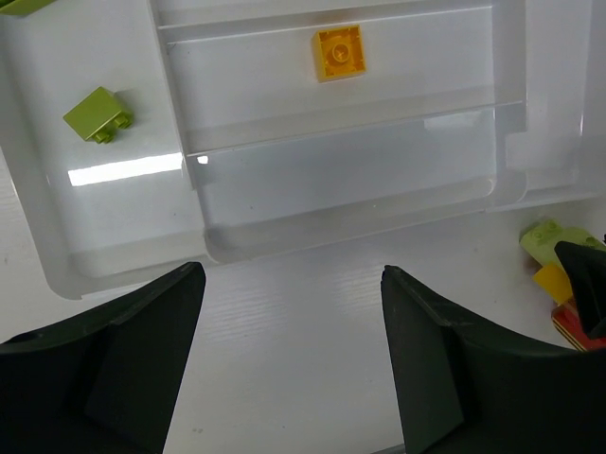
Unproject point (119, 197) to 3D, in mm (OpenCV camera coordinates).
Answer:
(-137, -25, 277)

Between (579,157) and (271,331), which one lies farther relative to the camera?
(579,157)

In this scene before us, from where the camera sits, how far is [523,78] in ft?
0.942

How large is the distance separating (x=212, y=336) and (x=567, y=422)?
0.984 ft

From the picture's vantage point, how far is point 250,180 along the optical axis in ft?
0.958

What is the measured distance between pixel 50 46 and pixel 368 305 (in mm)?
314

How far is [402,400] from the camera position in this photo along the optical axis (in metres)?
0.115

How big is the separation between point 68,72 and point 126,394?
25.2cm

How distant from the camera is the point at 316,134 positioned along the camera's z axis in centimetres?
29.2

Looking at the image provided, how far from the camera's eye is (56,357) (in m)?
0.063

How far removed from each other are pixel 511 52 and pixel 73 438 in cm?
35.4

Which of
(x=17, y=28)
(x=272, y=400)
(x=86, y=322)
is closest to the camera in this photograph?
(x=86, y=322)

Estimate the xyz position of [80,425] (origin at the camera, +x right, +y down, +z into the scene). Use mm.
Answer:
(-44, 38, 72)

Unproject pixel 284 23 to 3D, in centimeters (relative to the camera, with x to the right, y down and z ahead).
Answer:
(-1.3, -15.1, 26.8)

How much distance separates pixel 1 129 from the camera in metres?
0.224

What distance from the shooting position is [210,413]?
0.334 meters

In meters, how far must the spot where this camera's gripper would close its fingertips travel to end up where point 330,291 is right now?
0.188

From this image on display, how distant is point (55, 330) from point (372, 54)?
0.284 m

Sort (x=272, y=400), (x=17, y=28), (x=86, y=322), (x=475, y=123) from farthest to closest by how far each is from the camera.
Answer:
(x=272, y=400) → (x=475, y=123) → (x=17, y=28) → (x=86, y=322)

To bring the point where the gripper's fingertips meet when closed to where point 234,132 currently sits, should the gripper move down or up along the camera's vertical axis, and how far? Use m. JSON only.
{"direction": "up", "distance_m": 0.091}

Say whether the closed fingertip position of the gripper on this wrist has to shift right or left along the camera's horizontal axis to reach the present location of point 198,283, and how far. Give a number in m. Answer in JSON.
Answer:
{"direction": "left", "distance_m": 0.035}

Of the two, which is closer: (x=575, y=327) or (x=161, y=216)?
(x=161, y=216)

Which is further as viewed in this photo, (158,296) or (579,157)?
(579,157)

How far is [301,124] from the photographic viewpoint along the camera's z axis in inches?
11.43

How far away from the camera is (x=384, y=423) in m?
0.376

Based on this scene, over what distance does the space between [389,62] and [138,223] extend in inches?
9.17

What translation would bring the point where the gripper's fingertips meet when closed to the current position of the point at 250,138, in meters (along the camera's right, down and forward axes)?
(-0.034, -0.087, 0.135)
